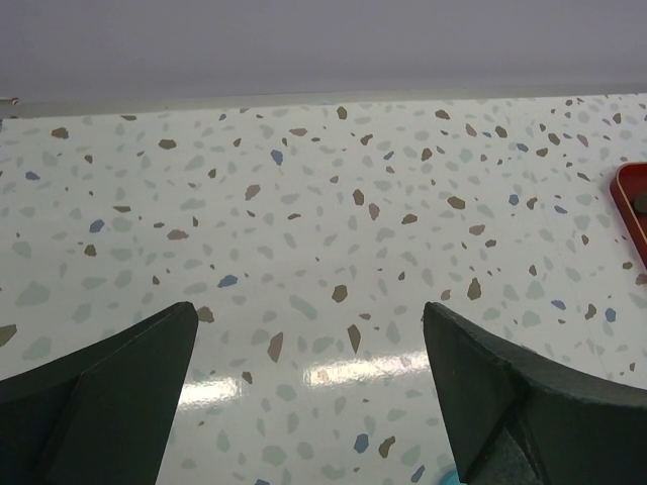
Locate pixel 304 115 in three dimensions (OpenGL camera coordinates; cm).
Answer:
(-3.0, 15.6, -47.3)

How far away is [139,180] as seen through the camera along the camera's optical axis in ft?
1.364

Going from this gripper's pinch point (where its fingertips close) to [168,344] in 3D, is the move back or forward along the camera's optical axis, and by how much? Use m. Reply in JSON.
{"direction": "back", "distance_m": 0.027}

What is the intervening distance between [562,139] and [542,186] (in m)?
0.085

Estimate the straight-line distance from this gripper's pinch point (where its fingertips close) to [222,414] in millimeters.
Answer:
237

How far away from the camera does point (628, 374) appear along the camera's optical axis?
0.386 metres

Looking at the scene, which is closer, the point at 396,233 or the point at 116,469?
the point at 116,469

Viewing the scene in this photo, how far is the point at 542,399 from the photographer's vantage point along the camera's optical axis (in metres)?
0.068

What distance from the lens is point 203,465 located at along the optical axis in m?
0.318

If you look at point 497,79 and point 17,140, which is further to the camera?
point 497,79

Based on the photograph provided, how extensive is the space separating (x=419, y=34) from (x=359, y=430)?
434 mm

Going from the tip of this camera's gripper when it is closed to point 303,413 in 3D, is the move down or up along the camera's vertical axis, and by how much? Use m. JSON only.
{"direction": "down", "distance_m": 0.122}

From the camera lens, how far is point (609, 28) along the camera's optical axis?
1.596 feet

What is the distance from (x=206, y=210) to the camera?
41.0 centimetres

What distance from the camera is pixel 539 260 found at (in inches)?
16.81

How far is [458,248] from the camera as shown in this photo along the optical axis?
1.388ft

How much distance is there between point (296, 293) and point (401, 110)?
0.270 meters

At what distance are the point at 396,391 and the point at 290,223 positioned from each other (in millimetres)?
194

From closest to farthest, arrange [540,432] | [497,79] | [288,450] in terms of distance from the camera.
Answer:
[540,432]
[288,450]
[497,79]

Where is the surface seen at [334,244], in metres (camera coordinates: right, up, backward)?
(0.004, 0.002, -0.410)

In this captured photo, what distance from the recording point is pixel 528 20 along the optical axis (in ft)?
1.508

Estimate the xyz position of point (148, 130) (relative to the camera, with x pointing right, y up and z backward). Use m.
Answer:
(-0.205, 0.130, -0.442)

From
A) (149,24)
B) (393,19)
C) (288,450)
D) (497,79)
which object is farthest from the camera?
(497,79)

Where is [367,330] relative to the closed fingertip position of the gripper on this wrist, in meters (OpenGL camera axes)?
(0.044, -0.057, -0.229)

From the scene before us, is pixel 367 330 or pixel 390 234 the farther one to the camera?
pixel 390 234

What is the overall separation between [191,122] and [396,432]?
0.391 meters

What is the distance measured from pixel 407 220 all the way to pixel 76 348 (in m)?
0.341
